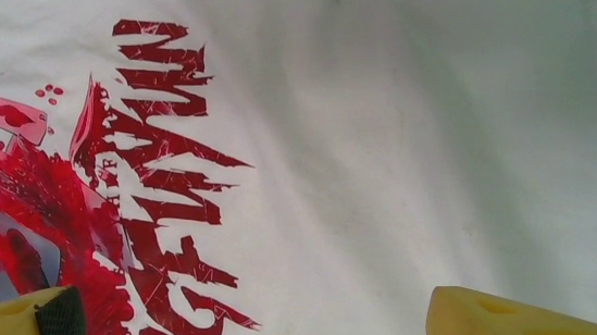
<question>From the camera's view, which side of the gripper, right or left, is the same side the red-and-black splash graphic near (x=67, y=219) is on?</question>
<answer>left</answer>
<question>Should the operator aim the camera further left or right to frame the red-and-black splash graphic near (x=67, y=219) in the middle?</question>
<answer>left</answer>
